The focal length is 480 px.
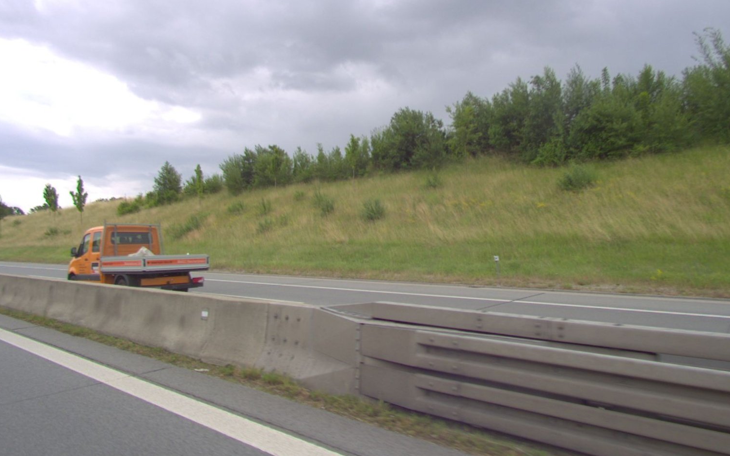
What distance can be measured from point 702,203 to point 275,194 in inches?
1509

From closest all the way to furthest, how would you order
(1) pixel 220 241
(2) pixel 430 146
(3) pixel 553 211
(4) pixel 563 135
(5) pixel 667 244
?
(1) pixel 220 241 < (5) pixel 667 244 < (3) pixel 553 211 < (4) pixel 563 135 < (2) pixel 430 146

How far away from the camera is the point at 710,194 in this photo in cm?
2029

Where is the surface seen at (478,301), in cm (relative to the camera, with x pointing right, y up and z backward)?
(326, -203, -1376)

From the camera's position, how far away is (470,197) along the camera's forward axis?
2930cm

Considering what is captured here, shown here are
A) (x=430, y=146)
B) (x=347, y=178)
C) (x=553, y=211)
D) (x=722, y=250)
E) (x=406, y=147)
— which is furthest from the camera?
(x=347, y=178)

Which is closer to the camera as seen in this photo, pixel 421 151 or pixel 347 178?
pixel 421 151

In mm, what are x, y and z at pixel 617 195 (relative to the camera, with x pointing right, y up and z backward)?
(12024, 1496, -22902)

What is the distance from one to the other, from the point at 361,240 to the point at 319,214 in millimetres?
8572

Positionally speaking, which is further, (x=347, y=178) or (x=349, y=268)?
(x=347, y=178)

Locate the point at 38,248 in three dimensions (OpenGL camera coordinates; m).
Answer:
(-40.82, -2.47, -60.89)

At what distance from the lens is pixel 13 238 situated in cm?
7637

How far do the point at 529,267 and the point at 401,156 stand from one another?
23705 millimetres

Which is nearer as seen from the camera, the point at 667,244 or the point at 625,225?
the point at 667,244

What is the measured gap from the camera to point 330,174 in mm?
47100

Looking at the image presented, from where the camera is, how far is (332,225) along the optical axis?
3313 centimetres

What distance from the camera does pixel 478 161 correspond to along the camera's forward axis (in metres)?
38.5

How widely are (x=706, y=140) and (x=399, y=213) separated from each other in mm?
17637

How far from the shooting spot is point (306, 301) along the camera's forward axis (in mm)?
14229

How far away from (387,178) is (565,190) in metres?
19.4

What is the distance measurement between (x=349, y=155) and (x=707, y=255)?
29.0 metres

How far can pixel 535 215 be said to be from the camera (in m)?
23.8

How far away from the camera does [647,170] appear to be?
25440 millimetres
